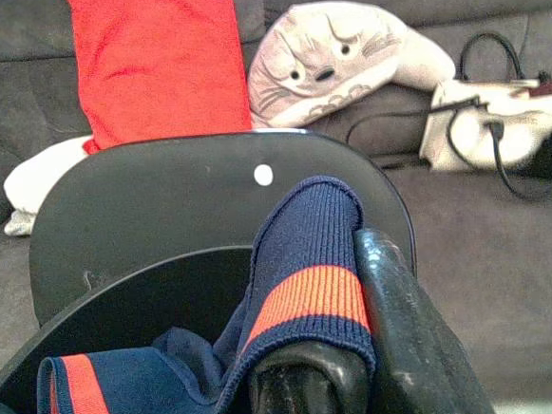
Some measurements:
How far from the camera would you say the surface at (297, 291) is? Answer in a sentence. The estimated depth of the surface at (297, 291) from the camera is 6.4 centimeters.
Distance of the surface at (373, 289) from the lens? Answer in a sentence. The surface at (373, 289) appears at a camera distance of 6.6 centimeters.
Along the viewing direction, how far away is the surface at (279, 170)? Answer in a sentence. Measured from the camera, the surface at (279, 170) is 41.4 centimeters away.
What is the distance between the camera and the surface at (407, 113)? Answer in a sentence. The surface at (407, 113) has a depth from the camera of 84.4 centimeters.
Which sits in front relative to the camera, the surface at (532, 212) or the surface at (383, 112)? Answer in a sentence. Weighing the surface at (532, 212) against the surface at (383, 112) for camera distance, the nearer is the surface at (532, 212).
